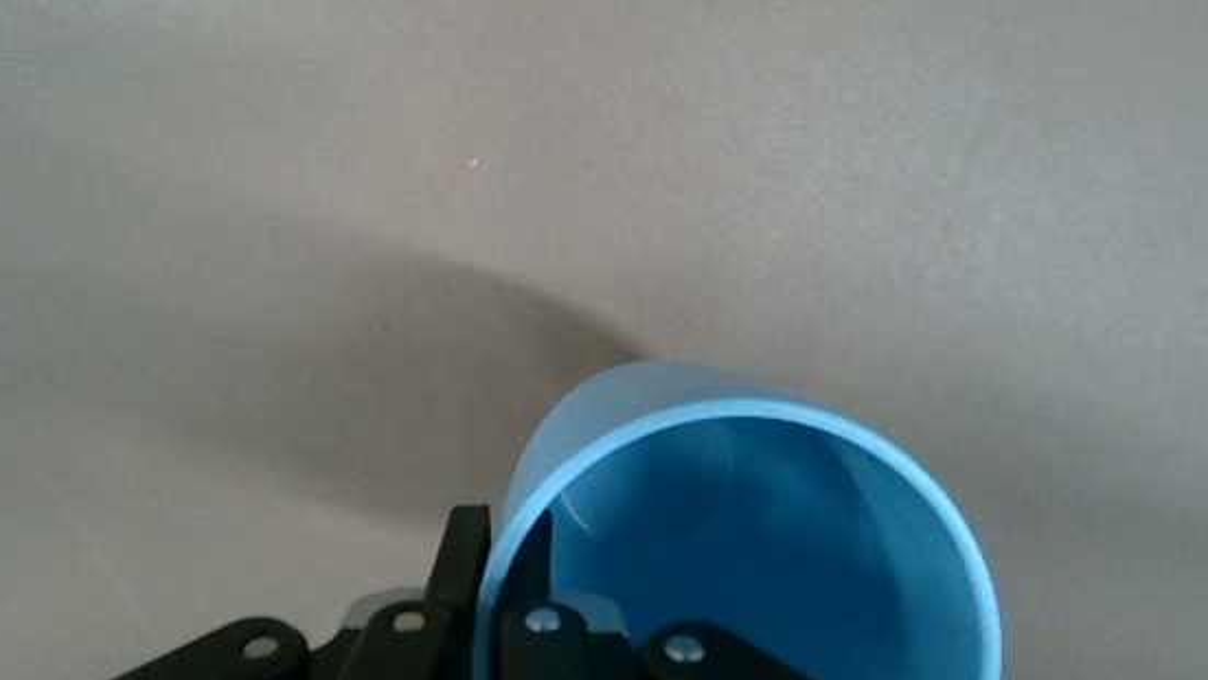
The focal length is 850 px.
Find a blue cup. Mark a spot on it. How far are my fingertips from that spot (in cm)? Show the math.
Where the fingertips would meet: at (497, 592), depth: about 16.4 cm
Blue cup: at (764, 569), depth: about 18.9 cm
Ahead = object depth - fingertip depth = 18.9 - 16.4 = 2.5 cm
Right of the fingertips: about 5.8 cm
Down from the fingertips: about 0.4 cm
Distance = sqrt(ahead^2 + right^2 + down^2) = sqrt(2.5^2 + 5.8^2 + 0.4^2) = 6.3 cm
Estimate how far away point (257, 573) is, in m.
0.235
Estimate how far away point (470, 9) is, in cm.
21.3
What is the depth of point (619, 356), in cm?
22.8
